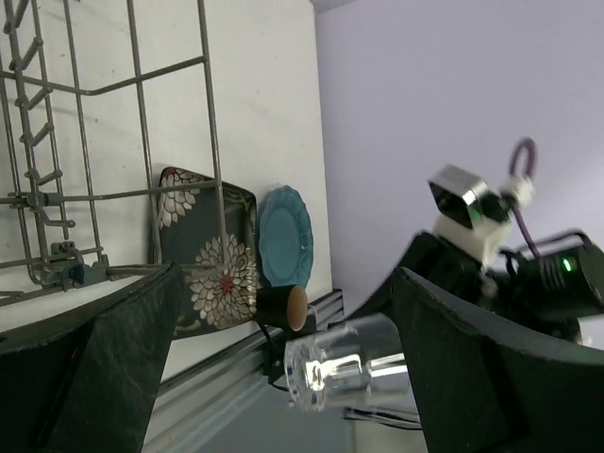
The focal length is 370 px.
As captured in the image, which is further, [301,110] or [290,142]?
[301,110]

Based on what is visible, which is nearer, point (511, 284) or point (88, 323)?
point (88, 323)

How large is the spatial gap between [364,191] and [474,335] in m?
0.848

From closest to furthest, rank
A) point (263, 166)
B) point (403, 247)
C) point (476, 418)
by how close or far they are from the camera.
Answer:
1. point (476, 418)
2. point (263, 166)
3. point (403, 247)

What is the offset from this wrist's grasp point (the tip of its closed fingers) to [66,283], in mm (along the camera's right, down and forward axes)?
(-148, 18, 92)

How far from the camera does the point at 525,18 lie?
0.745m

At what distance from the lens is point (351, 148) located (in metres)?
0.918

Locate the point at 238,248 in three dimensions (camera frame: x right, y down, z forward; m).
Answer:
(-0.091, 0.029, 0.542)

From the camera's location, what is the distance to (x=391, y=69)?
0.866 m

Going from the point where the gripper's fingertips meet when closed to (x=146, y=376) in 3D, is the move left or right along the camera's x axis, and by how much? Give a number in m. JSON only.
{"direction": "left", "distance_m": 0.043}

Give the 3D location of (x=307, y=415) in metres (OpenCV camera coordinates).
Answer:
(0.013, 0.376, 0.739)

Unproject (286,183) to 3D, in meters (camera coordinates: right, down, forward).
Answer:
(-0.027, -0.088, 0.715)

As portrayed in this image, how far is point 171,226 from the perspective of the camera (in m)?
0.425

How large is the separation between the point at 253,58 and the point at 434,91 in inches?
17.02

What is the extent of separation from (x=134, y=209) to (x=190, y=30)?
0.262 metres

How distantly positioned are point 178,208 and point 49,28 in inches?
8.09

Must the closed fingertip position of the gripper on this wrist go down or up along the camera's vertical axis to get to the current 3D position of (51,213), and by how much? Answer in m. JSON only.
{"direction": "up", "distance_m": 0.031}

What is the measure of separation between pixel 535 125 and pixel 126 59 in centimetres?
75.6

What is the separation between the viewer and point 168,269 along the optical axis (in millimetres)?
138

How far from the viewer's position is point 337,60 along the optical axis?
92.2cm

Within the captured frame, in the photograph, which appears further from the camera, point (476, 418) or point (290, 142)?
point (290, 142)

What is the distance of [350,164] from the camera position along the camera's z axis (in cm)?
92.2

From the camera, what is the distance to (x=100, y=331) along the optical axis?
0.293 feet

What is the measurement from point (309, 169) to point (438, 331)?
2.408 ft

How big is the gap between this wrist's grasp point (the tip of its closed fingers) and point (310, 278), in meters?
0.652

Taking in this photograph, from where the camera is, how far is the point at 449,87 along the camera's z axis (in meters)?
0.813

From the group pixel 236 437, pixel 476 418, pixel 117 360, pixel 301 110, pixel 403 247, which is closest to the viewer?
pixel 476 418
